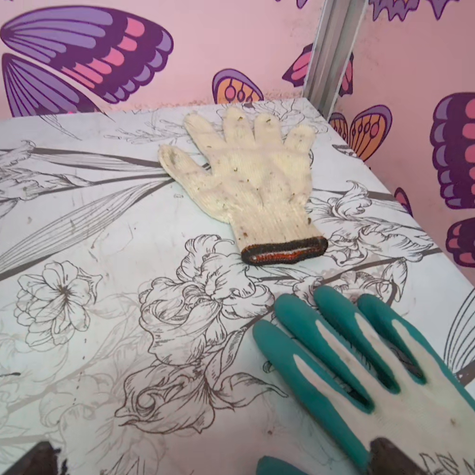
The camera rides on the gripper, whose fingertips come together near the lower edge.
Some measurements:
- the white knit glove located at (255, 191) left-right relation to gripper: right
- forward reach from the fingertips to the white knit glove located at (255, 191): 0.22 metres
